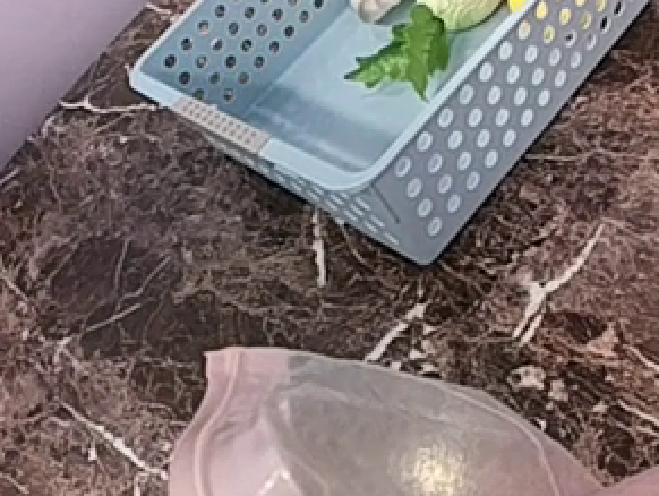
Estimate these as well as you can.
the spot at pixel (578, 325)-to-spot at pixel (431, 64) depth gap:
113 mm
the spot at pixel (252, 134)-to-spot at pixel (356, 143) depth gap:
84 mm
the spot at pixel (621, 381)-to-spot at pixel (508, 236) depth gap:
64 mm
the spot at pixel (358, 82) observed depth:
471 mm
